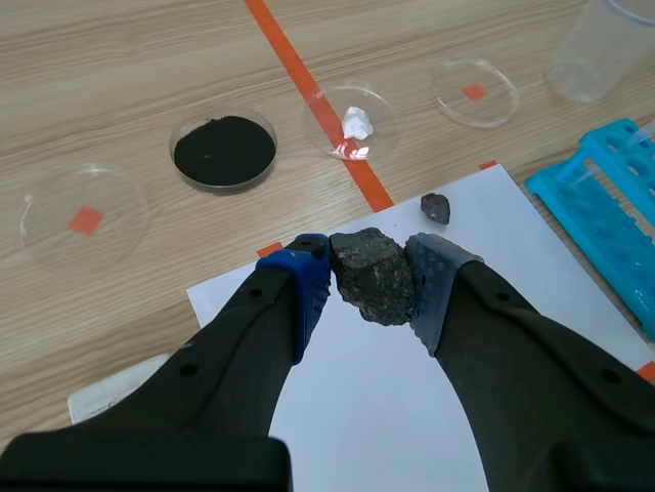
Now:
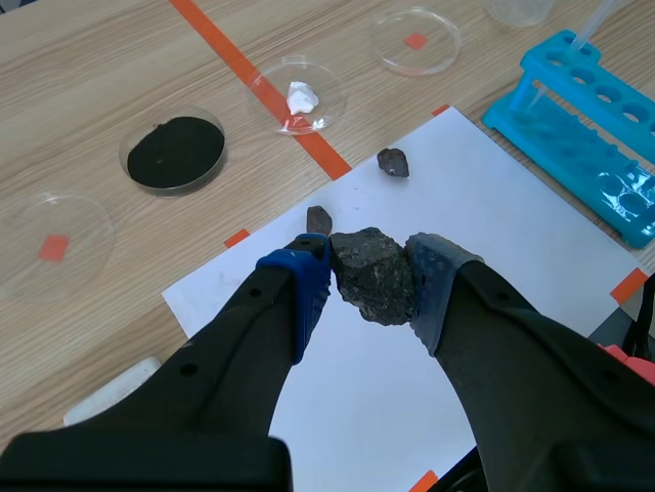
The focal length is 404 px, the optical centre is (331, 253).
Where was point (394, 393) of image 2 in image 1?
[400, 438]
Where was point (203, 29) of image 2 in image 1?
[271, 34]
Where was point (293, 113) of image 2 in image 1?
[346, 137]
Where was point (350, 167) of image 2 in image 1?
[392, 203]
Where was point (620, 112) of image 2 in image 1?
out of view
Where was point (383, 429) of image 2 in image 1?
[383, 473]
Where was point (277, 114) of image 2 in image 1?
[330, 134]
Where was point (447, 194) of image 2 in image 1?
[482, 249]
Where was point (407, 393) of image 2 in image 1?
[413, 440]
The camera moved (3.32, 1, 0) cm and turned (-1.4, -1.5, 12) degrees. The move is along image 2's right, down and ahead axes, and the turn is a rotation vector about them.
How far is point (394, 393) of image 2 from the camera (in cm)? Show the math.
Match in image 1: (400, 438)
Lens distortion: small
Without the rotation = (400, 438) rotated by (1.4, 1.5, -12) degrees = (446, 408)
Disparity in x = 446 − 394 = 52 px
Pixels from centre = 446 − 331 = 115 px
Depth = (focal length × move right − pixels from centre × move ahead) / disparity = (404 × 3.32 − 115 × 0) / 52 = (1341.28 − 0) / 52 = 1341.28 / 52 = 25.8 cm
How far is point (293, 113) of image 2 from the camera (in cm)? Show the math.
Match in image 1: (346, 137)
Lens distortion: small
Without the rotation = (346, 137) rotated by (1.4, 1.5, -12) degrees = (331, 125)
Disparity in x = 331 − 293 = 38 px
Pixels from centre = 331 − 331 = 0 px
Depth = (focal length × move right − pixels from centre × move ahead) / disparity = (404 × 3.32 − 0 × 0) / 38 = (1341.28 − 0) / 38 = 1341.28 / 38 = 35.3 cm
